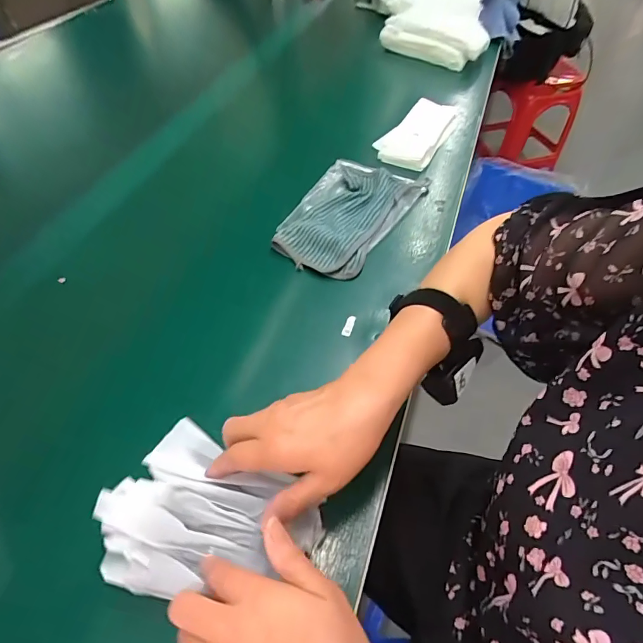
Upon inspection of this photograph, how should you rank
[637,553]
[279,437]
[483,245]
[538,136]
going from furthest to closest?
1. [538,136]
2. [483,245]
3. [279,437]
4. [637,553]

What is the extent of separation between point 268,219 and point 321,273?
0.969 m

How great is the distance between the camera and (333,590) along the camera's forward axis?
0.248 meters

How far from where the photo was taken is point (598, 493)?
214mm

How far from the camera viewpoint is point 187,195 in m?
1.353

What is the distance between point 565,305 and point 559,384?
0.062 m

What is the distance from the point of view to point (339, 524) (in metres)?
0.348

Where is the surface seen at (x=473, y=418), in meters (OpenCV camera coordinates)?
(0.231, 0.148, 0.633)

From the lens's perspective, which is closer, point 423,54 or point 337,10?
point 423,54

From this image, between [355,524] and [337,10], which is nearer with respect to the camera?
[355,524]

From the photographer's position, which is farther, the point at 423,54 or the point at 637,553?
the point at 423,54

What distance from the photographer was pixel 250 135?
1366mm

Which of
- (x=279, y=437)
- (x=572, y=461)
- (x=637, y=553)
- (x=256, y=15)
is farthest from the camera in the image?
(x=256, y=15)

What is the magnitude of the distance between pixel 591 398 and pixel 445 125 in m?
0.617

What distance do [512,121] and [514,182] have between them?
603 mm

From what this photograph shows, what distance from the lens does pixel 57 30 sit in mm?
1719

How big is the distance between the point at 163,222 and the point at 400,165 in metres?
1.003

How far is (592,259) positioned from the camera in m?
0.270

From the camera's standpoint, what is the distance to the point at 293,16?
3.623 ft

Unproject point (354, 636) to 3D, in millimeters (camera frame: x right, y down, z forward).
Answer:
(18, 175, 230)

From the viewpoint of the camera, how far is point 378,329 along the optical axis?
473 mm

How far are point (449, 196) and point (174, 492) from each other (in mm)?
537

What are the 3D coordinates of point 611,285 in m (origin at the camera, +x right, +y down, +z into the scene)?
(0.177, -0.022, 0.254)
